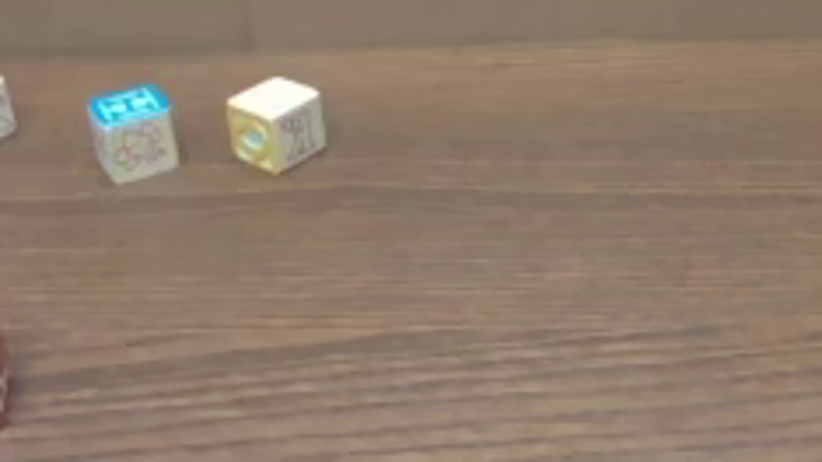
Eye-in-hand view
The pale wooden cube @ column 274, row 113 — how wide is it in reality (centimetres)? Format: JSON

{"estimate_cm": 4.0}

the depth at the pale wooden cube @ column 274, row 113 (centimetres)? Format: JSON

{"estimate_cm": 50.1}

